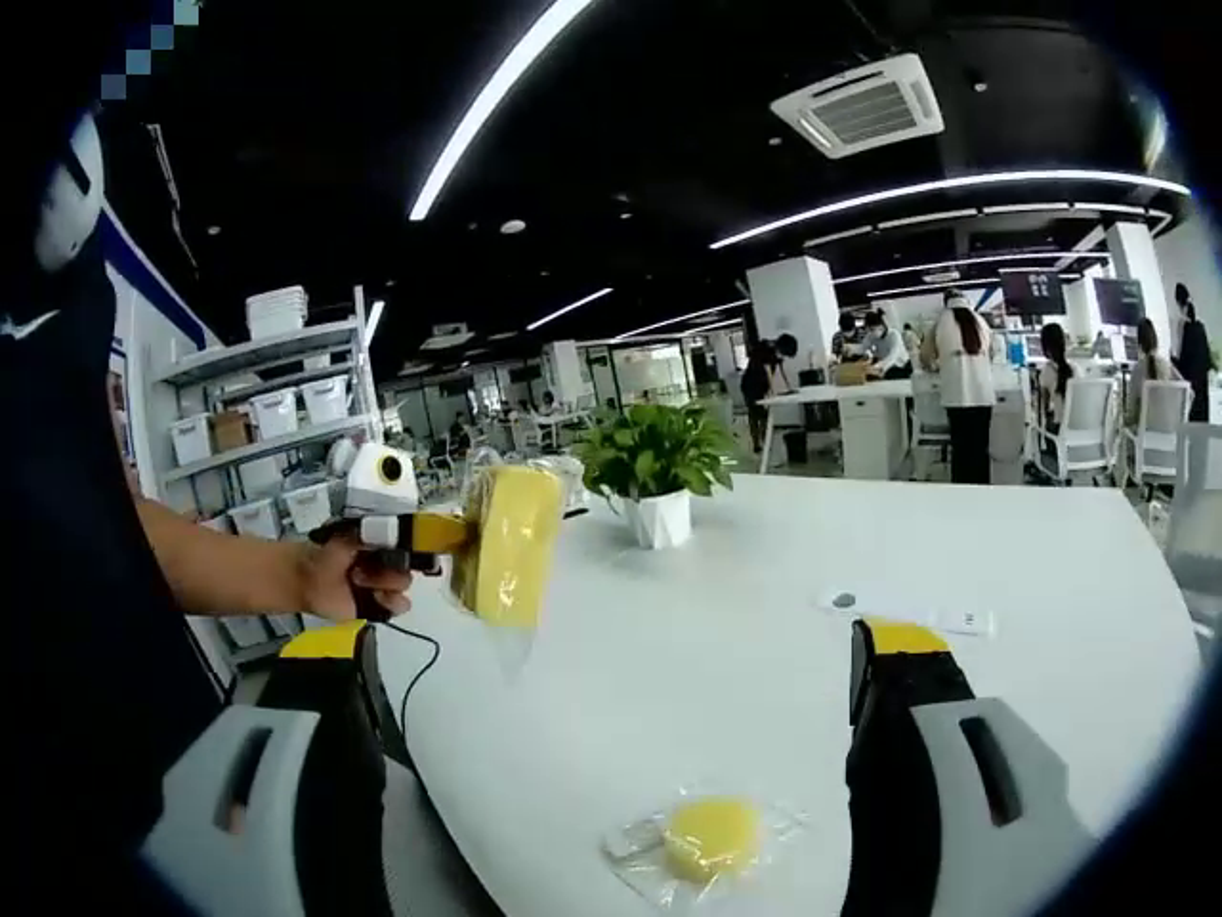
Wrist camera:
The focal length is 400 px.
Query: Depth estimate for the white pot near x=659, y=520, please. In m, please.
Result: 0.857 m
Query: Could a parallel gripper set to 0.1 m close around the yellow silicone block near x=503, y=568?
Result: Yes
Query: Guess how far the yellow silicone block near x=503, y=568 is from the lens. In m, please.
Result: 0.200 m
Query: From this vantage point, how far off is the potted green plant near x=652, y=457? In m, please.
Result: 0.775 m
